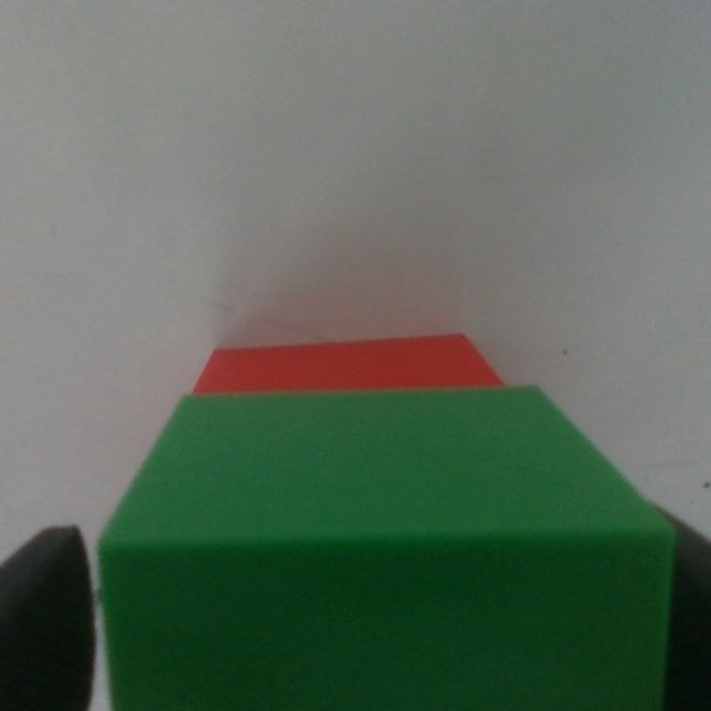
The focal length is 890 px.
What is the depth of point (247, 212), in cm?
16.6
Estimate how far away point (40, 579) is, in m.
0.101
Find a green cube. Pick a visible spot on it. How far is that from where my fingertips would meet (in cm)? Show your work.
Where the fingertips would meet: pixel (357, 589), depth ≈ 11.9 cm
Green cube: pixel (382, 550), depth ≈ 8.7 cm
Ahead = object depth − fingertip depth = 8.7 − 11.9 = -3.2 cm
Right of the fingertips ≈ 0.1 cm
Down from the fingertips ≈ -1.2 cm
Total distance = √(ahead² + right² + down²) = √((-3.2)² + 0.1² + (-1.2)²) = 3.4 cm
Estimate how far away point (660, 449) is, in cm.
17.8
